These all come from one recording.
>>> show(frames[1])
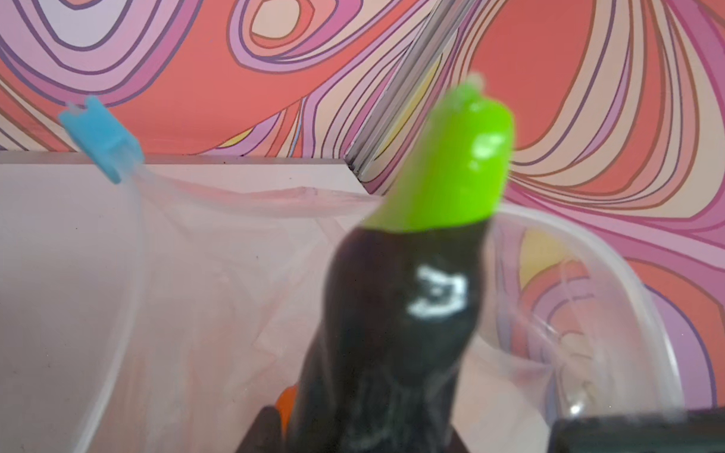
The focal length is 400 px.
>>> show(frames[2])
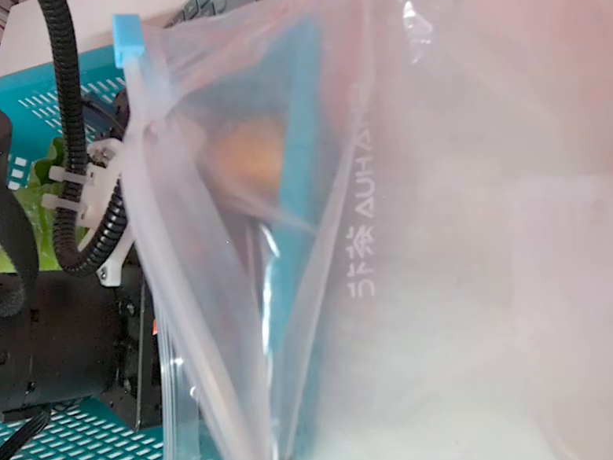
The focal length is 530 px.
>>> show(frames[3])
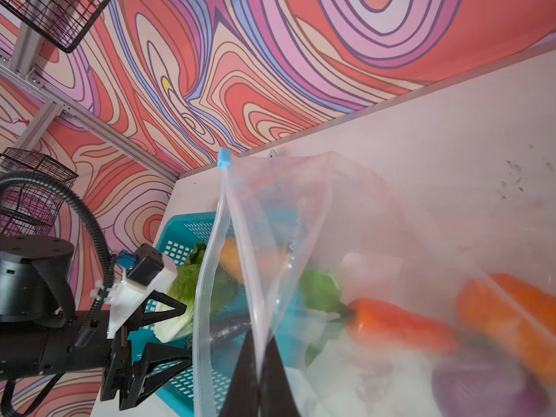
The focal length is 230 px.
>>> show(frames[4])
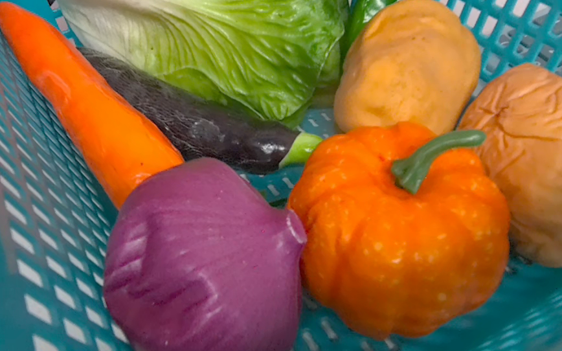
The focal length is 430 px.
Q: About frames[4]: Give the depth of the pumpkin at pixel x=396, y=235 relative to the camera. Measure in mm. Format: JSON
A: {"result_mm": 141}
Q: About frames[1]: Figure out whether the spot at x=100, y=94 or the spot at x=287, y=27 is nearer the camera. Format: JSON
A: {"result": "spot at x=100, y=94"}
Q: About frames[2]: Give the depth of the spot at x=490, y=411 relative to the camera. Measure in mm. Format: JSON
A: {"result_mm": 274}
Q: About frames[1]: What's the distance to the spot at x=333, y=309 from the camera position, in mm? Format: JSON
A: {"result_mm": 63}
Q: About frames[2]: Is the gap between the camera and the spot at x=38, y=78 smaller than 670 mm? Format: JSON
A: {"result": true}
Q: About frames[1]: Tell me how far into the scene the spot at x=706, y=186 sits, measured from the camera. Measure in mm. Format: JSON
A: {"result_mm": 441}
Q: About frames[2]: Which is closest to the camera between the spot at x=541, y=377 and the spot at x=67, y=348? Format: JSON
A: {"result": "spot at x=67, y=348"}
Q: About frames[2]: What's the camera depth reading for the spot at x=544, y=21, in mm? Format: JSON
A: {"result_mm": 303}
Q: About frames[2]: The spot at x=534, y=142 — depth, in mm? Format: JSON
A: {"result_mm": 292}
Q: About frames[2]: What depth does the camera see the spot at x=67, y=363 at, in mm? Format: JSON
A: {"result_mm": 227}
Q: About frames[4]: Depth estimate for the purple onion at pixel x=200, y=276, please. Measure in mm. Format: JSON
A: {"result_mm": 125}
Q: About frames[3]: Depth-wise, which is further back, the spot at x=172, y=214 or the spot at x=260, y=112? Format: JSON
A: {"result": "spot at x=172, y=214"}
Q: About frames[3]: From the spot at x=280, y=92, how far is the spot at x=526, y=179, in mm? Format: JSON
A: {"result_mm": 401}
